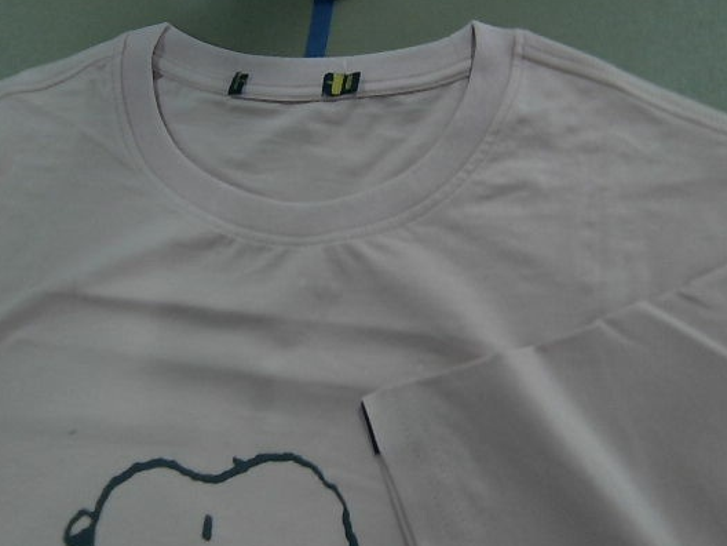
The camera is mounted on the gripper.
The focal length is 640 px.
Can you tell how far the spot at <585, 400> is from the camera?
Answer: about 22.9cm
Give me the depth of the spot at <574, 80>.
Answer: about 26.7cm
Work out how far the spot at <657, 266> is from the camera's viewpoint.
Answer: about 23.9cm
Could you work out the distance between the spot at <697, 106> and the spot at <139, 516>?
Answer: about 27.1cm
Give me the range from the camera to the spot at <139, 516>.
Answer: about 24.5cm
Can you tell how far the spot at <214, 269> is from the camera?
Answer: about 27.1cm
